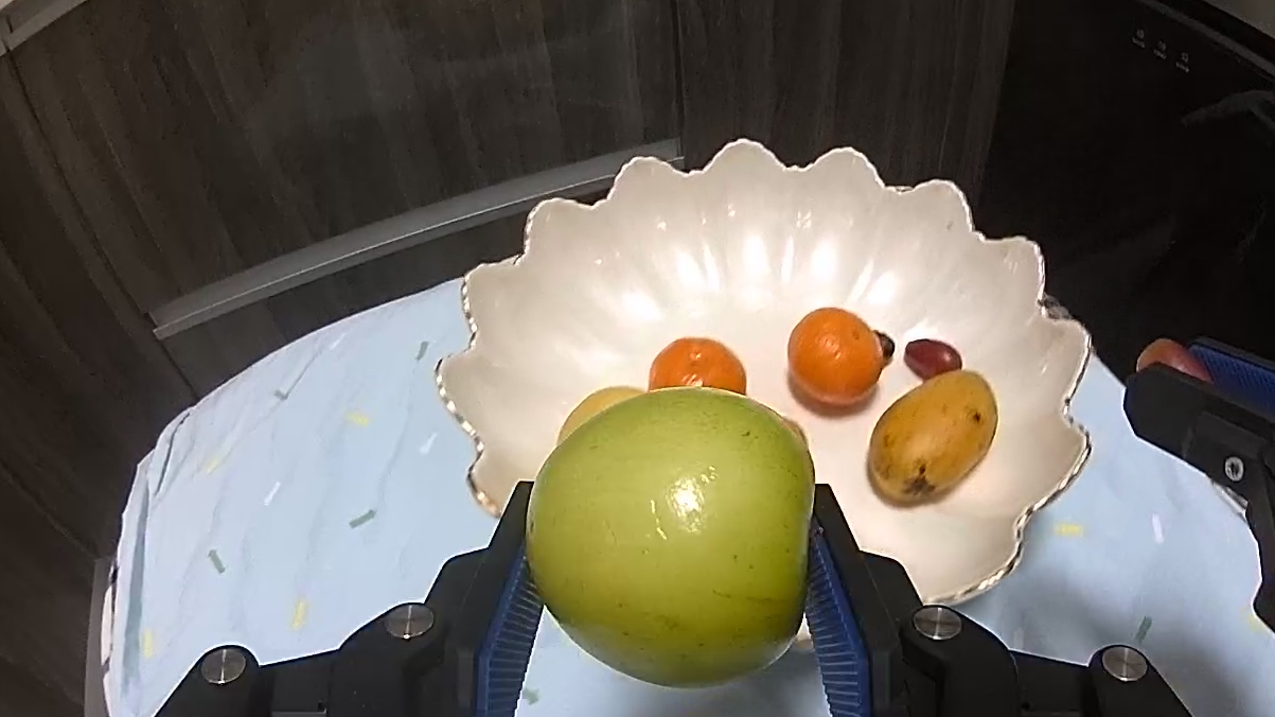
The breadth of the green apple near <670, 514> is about 4.1 centimeters.
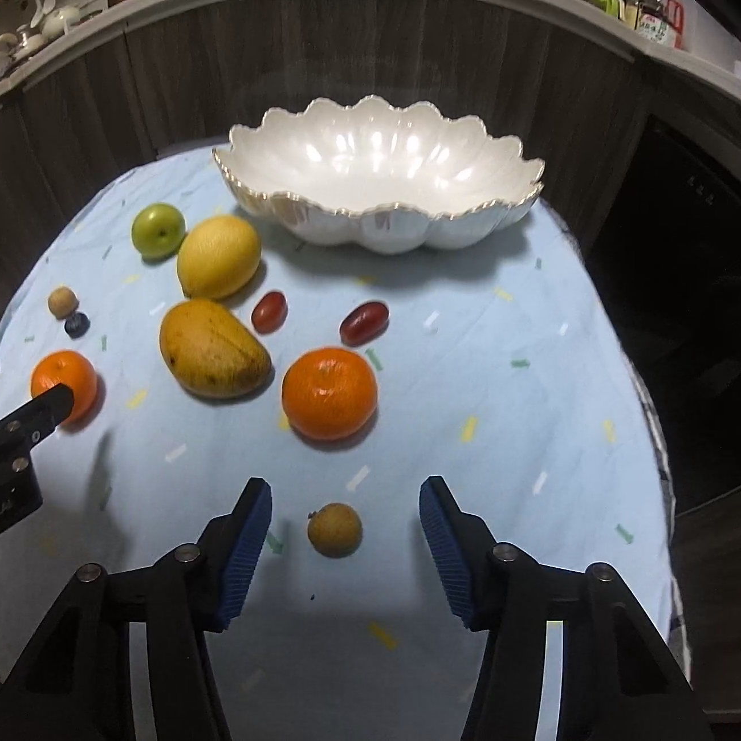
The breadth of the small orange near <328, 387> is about 4.4 centimeters.
